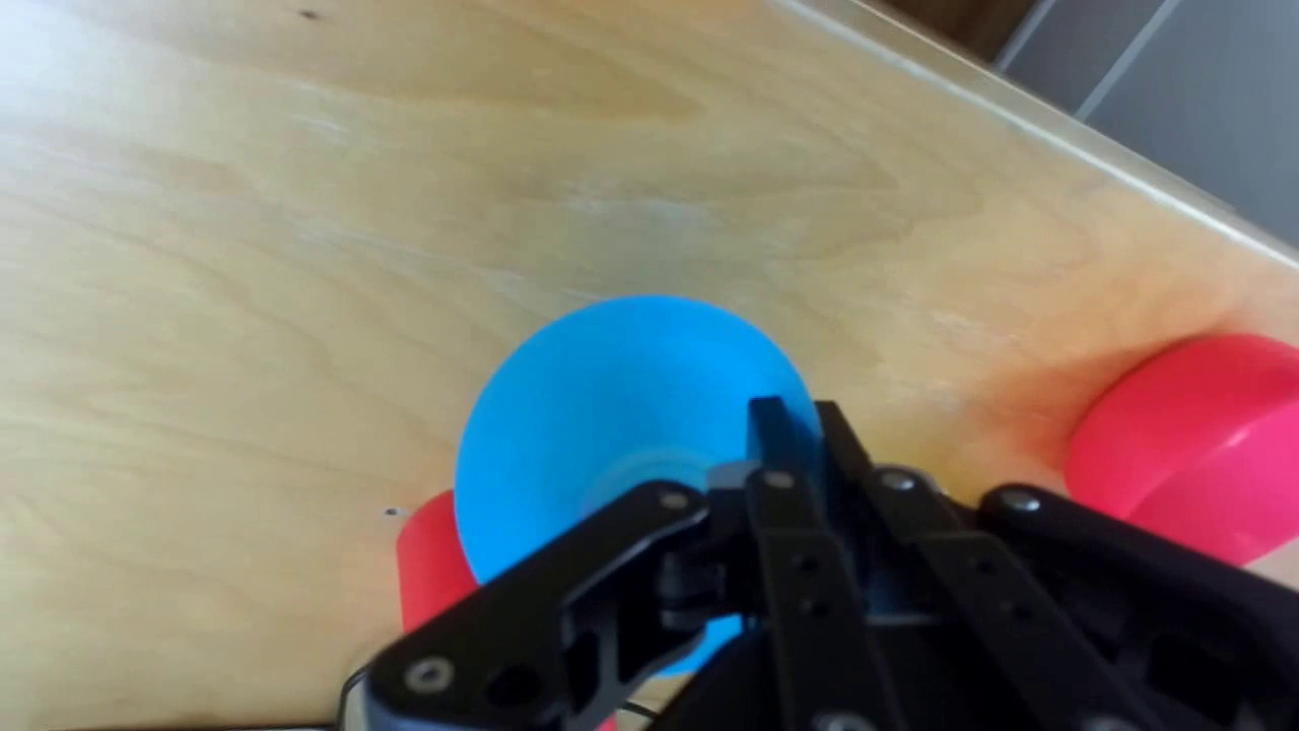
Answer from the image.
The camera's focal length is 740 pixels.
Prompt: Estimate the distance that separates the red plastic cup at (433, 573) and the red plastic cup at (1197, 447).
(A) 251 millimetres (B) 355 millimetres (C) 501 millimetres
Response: (A)

